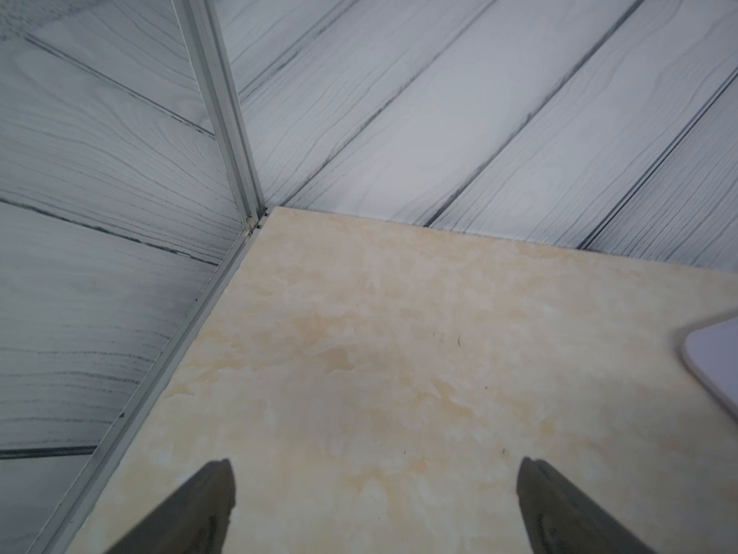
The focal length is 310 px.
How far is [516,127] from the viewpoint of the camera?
0.36 m

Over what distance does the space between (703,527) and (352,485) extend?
268 mm

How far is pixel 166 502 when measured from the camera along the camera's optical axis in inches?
2.75

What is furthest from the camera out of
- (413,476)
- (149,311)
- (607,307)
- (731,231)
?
(731,231)

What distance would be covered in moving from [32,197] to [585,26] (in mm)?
509

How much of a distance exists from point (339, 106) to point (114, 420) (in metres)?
0.40

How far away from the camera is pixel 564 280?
0.40 m

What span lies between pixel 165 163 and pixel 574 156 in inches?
18.47

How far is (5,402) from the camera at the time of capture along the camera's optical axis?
227 millimetres

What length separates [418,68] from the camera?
34.5cm

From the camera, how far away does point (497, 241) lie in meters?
0.44

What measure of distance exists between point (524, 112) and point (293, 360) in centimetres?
35.5

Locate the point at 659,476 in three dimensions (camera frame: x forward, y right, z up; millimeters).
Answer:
(252, 240, -154)

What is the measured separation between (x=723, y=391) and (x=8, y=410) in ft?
2.02

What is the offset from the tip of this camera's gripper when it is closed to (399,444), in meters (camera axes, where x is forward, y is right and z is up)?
(0.164, 0.027, -0.078)

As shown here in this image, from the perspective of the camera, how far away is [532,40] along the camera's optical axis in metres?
0.32

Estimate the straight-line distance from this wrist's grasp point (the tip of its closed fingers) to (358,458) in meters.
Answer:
0.18

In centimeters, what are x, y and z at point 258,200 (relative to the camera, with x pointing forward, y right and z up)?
(44.6, -15.9, 10.1)

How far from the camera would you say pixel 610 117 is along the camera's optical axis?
34.9 cm

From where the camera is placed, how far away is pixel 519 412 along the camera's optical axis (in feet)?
0.92

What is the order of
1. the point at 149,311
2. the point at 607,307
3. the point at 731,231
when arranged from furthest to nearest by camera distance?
the point at 731,231
the point at 607,307
the point at 149,311

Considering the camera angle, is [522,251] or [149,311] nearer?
[149,311]

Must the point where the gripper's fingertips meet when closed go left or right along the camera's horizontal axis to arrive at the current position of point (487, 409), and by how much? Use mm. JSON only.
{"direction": "right", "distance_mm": 109}

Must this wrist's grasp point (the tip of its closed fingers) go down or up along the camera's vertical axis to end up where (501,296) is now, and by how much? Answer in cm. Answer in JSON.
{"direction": "up", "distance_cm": 3.2}

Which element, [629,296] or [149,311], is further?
[629,296]

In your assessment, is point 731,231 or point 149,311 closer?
point 149,311

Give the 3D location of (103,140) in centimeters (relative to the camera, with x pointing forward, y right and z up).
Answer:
(29.3, -25.0, 12.0)
